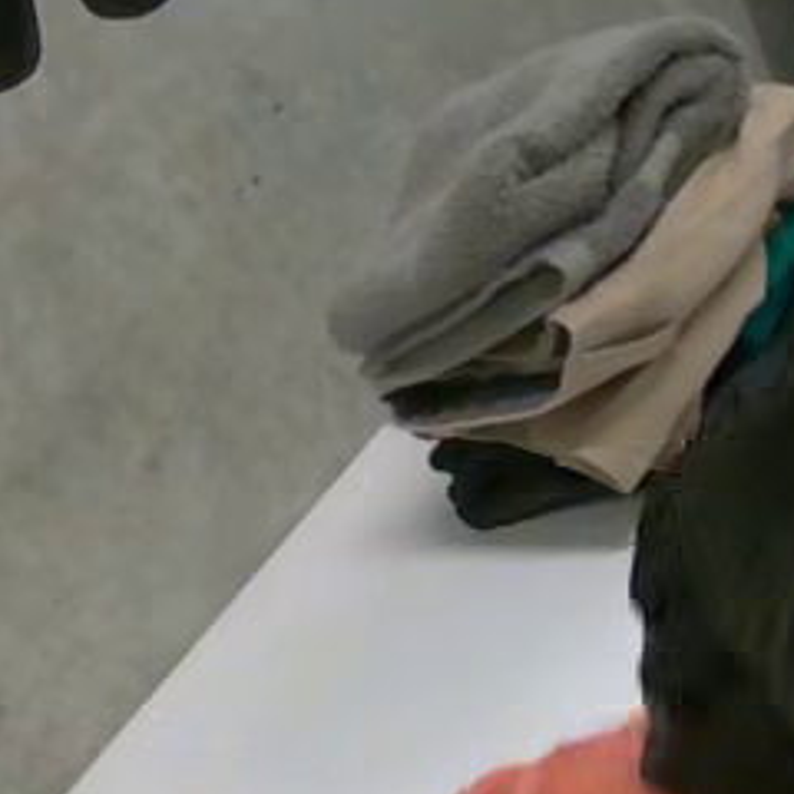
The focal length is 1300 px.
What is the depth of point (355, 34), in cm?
111.2
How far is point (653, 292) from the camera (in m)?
0.56
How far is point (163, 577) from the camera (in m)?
0.85
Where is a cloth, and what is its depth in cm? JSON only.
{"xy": [550, 160], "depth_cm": 56.2}
